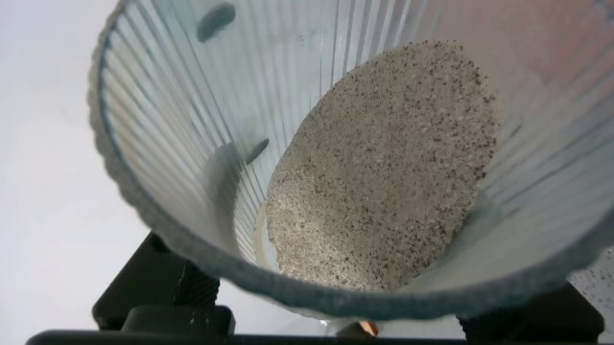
Given the surface at [143, 287] and the surface at [69, 19], return the one farther from the camera.
A) the surface at [69, 19]
B) the surface at [143, 287]
A

In three-dimensional space, how far apart are the surface at [143, 287] and the surface at [69, 19]?
A) 0.493 metres
B) 0.292 metres
B

